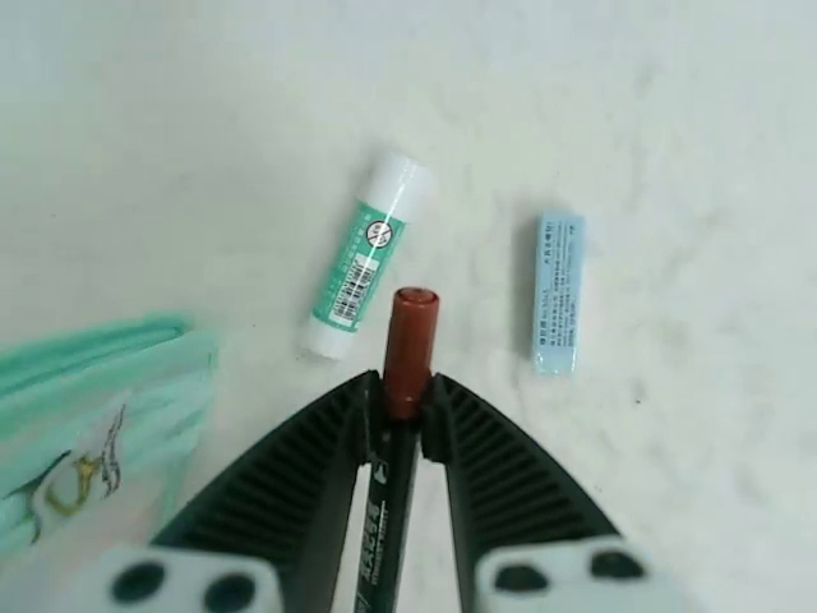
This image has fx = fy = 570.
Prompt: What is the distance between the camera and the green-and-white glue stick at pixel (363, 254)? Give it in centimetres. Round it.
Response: 21 cm

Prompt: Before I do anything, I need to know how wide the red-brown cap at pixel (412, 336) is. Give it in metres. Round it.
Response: 0.01 m

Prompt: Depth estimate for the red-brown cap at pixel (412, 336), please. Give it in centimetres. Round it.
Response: 13 cm

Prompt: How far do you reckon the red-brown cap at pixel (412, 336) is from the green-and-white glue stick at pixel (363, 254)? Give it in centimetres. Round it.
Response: 9 cm

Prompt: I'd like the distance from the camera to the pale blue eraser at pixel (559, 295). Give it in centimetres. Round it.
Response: 21 cm

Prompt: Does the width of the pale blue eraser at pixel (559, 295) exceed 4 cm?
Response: no

